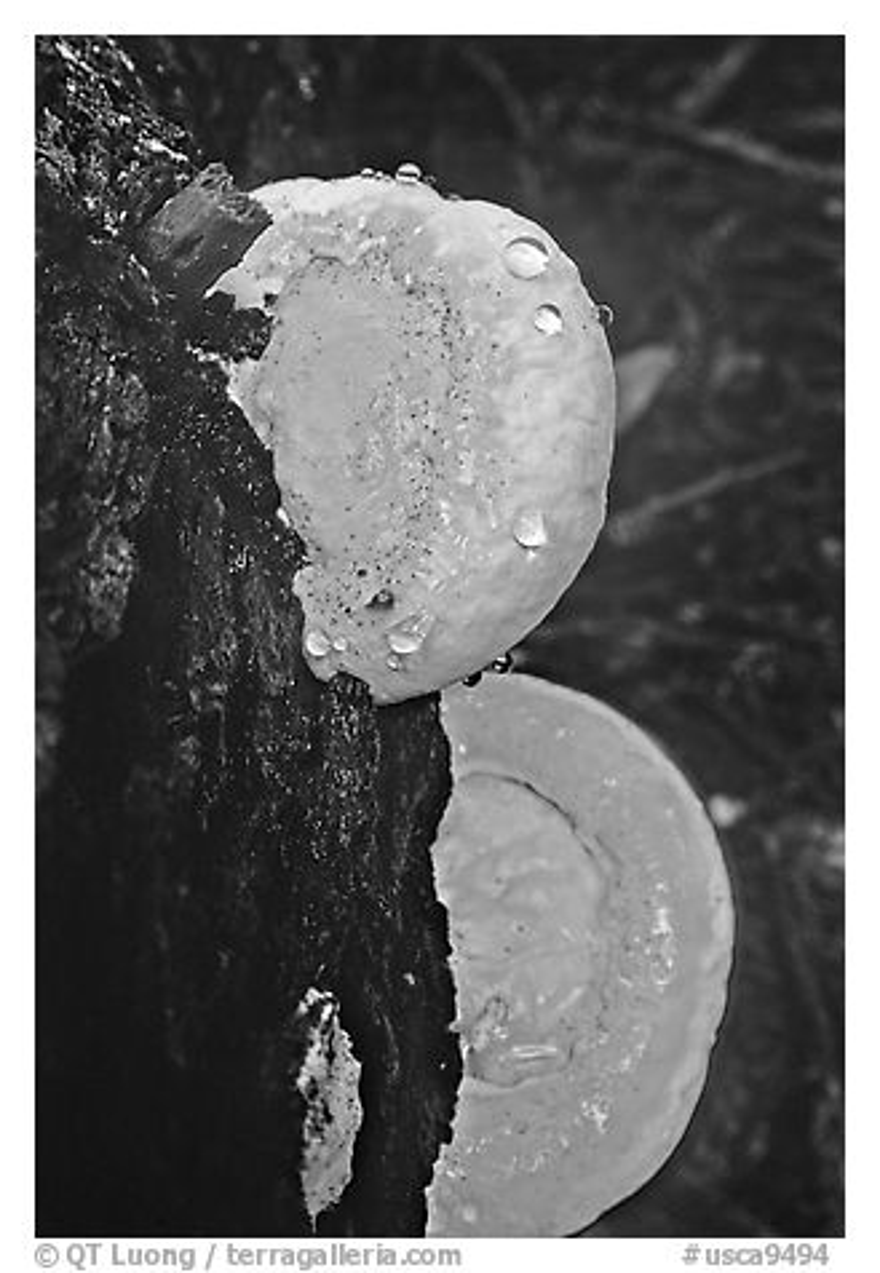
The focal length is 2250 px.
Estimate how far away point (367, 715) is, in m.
0.367
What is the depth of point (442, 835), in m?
0.395
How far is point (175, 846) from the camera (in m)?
0.364
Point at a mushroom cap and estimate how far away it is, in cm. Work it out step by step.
Position in the image: (573, 958)
Opposite edges: (568, 1231), (573, 696)
Size in pixels = √((573 - 568)² + (1231 - 696)²) = 535 px
True size ≈ 9.5 cm
Distance from the camera = focal length × true size / size in pixels = 2250 × 9.5 / 535 = 40.0 cm
